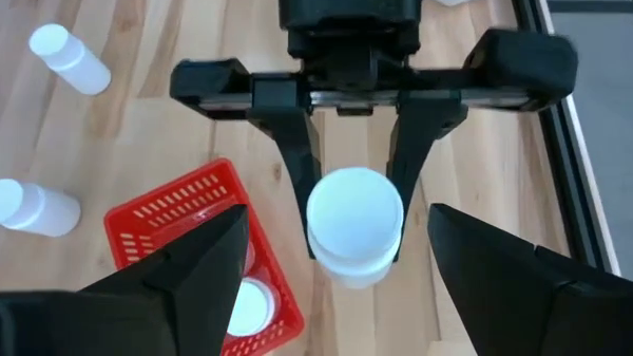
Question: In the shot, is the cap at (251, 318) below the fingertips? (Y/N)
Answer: Y

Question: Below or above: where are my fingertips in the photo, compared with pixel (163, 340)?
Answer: above

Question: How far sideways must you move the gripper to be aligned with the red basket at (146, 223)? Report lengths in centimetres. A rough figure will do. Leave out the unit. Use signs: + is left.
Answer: 16

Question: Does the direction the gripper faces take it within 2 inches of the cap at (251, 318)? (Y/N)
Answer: N

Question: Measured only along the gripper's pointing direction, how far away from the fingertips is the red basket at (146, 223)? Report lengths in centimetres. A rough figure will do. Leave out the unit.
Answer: 18

